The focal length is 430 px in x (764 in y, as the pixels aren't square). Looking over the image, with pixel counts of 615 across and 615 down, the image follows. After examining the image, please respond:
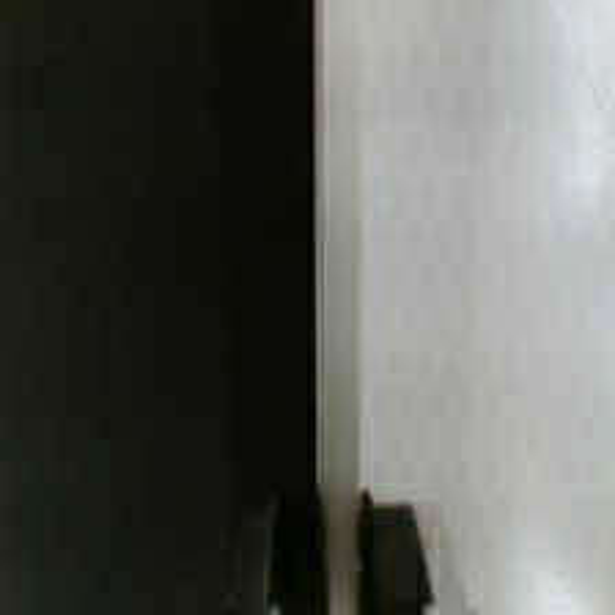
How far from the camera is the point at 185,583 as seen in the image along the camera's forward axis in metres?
0.128
